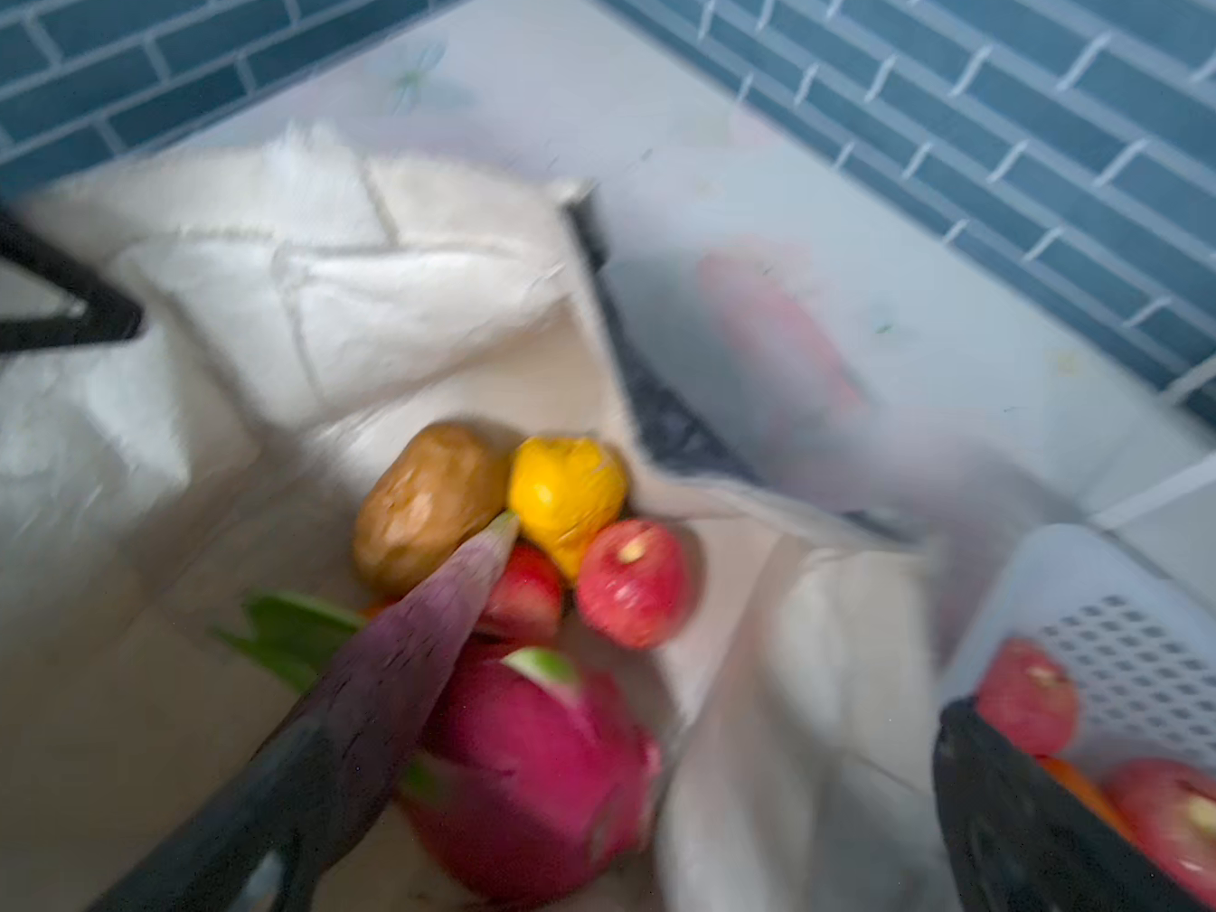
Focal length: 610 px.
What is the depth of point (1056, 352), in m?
0.506
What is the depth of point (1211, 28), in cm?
37.9
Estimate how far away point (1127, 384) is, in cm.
49.8
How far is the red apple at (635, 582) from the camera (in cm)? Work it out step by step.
Real size: about 6.0 cm
Edges: (587, 551), (689, 616)
Apparent size = sqrt((689 - 587)^2 + (616 - 551)^2) = 121 px
Distance from the camera = focal length * real size / apparent size = 610 * 6.0 / 121 = 30.2 cm
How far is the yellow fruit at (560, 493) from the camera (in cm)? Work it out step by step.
Real size: about 6.1 cm
Edges: (528, 538), (598, 442)
Apparent size = sqrt((598 - 528)^2 + (538 - 442)^2) = 119 px
Distance from the camera = focal length * real size / apparent size = 610 * 6.1 / 119 = 31.3 cm
